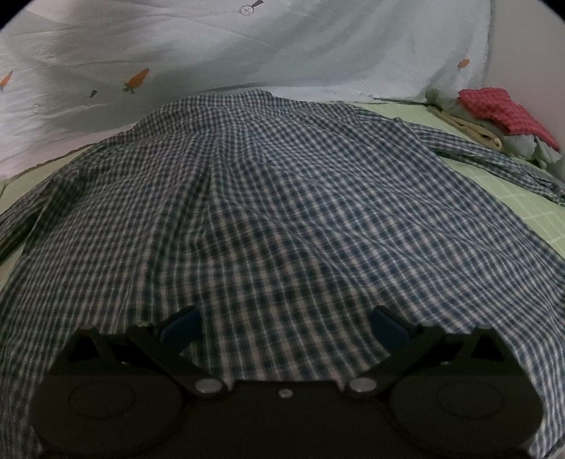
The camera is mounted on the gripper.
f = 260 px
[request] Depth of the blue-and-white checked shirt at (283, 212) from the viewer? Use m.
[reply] Roughly 0.22 metres.
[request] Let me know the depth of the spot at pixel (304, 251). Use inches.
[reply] Estimated at 7 inches.
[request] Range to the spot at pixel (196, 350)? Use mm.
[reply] Roughly 140 millimetres.
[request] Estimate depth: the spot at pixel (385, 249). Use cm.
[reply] Its depth is about 19 centimetres.
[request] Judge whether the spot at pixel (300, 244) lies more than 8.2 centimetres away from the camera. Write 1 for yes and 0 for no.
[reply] 1
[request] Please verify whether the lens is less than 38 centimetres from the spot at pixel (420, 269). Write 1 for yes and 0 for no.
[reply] 1
